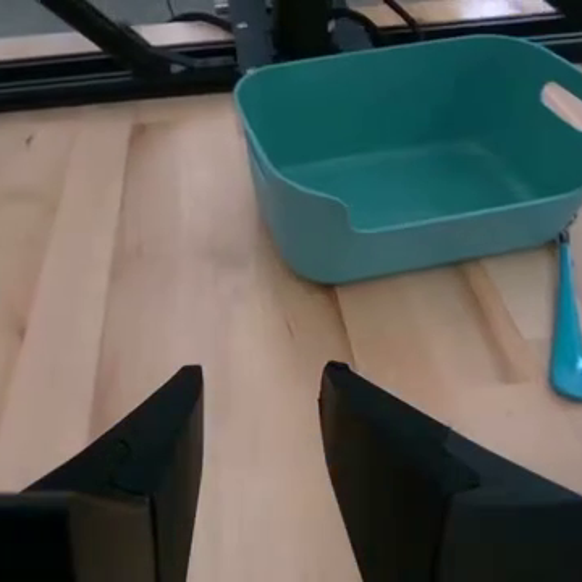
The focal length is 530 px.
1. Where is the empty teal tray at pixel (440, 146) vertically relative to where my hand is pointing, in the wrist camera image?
2.2 cm up relative to the gripper axis.
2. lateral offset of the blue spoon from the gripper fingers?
That's 17.4 cm to the right.
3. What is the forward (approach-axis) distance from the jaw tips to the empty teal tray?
Close to 31.1 cm.
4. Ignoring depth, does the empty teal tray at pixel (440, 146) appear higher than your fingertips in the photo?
Yes.
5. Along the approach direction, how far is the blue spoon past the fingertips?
Approx. 15.6 cm.
